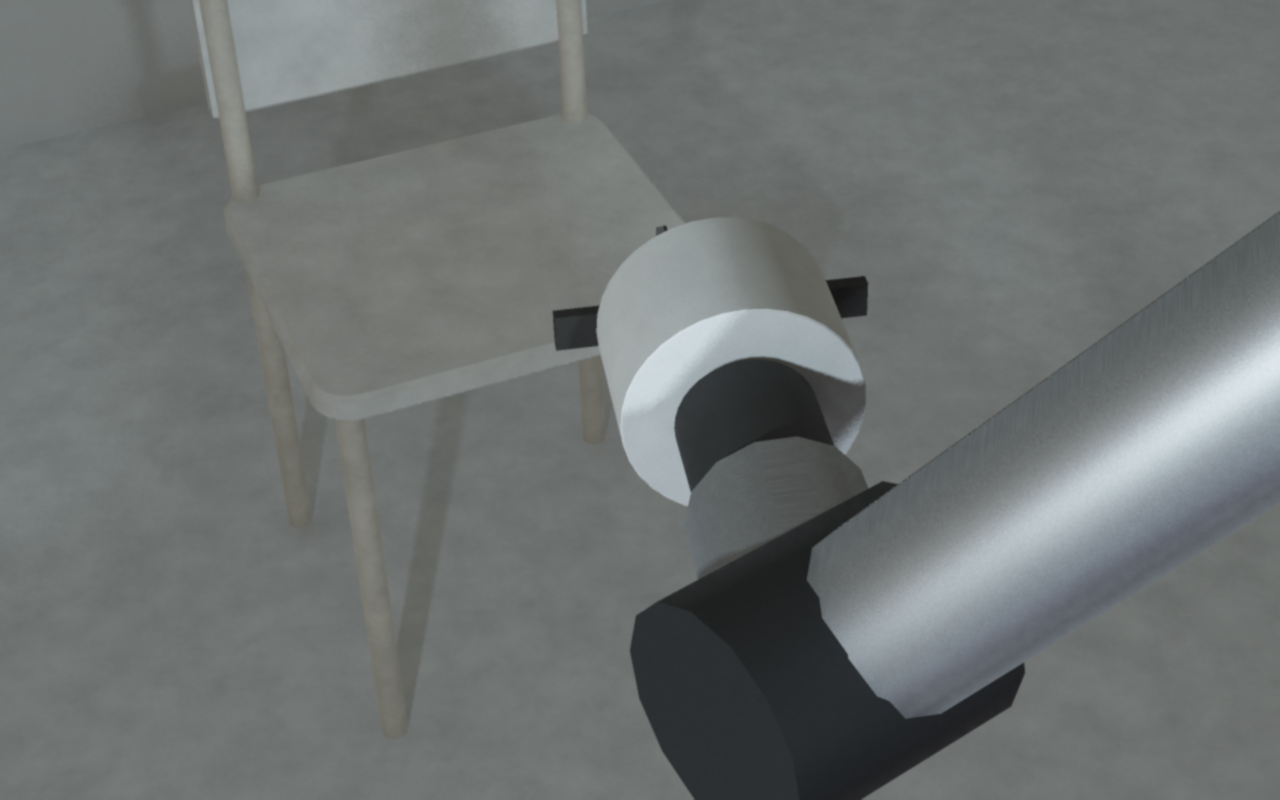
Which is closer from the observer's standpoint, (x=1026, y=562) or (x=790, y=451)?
(x=1026, y=562)

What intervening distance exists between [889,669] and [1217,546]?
203.0 cm

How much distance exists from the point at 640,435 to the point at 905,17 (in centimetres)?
295.5

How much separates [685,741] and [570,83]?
1.83 meters

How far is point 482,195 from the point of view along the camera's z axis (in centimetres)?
232.7

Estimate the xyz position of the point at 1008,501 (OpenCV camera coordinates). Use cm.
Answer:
(9.5, 2.6, 56.0)

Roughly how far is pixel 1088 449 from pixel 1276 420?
1.89 inches

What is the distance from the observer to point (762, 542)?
0.64 m

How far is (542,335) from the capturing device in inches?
83.46

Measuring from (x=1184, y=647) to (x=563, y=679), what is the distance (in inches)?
26.96

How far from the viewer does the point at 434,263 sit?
7.305ft

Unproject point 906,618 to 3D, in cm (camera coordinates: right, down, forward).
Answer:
(7.1, 5.9, 58.4)

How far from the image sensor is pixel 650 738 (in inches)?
91.29

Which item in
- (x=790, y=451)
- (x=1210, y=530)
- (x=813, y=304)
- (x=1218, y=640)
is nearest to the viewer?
(x=1210, y=530)

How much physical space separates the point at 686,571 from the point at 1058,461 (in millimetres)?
1986

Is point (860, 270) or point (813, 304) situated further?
point (860, 270)

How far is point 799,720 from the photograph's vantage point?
58.7 centimetres

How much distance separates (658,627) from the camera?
62.1 centimetres

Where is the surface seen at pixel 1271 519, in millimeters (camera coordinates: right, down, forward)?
(743, 141, 2564)

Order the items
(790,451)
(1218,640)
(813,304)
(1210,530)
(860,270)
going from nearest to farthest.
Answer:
(1210,530) < (790,451) < (813,304) < (1218,640) < (860,270)

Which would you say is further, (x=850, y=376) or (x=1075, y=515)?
(x=850, y=376)

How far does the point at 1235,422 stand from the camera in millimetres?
521

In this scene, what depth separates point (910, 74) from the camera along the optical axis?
343.5cm
